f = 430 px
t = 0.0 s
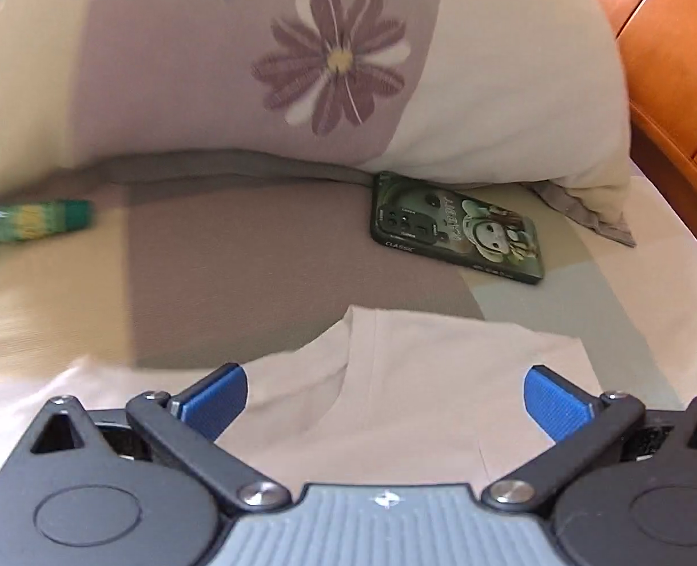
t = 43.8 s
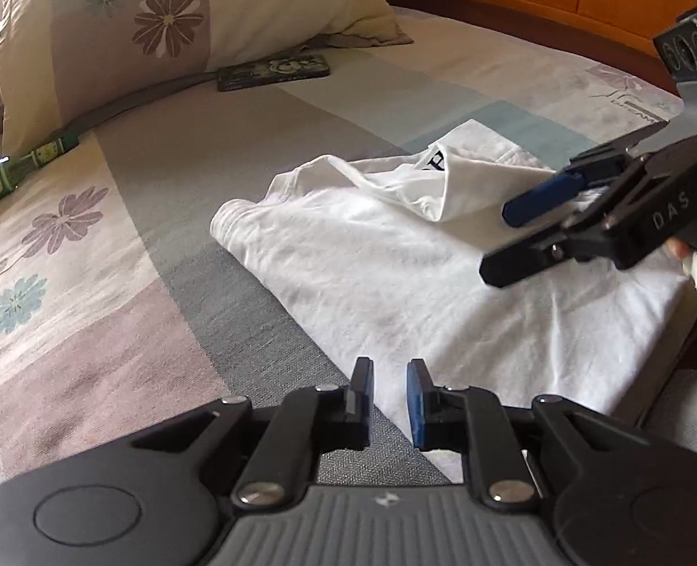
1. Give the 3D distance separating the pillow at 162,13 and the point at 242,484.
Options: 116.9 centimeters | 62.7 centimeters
62.7 centimeters
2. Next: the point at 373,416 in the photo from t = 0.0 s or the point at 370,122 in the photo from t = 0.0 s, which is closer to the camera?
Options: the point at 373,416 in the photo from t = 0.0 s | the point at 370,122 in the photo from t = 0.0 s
the point at 373,416 in the photo from t = 0.0 s
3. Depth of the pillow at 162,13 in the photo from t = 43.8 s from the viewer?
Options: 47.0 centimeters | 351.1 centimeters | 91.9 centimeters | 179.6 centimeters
47.0 centimeters
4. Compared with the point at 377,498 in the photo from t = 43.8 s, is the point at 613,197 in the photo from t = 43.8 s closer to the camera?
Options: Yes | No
No
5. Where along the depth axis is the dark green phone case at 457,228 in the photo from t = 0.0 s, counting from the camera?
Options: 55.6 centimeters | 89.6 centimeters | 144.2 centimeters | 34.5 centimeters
34.5 centimeters
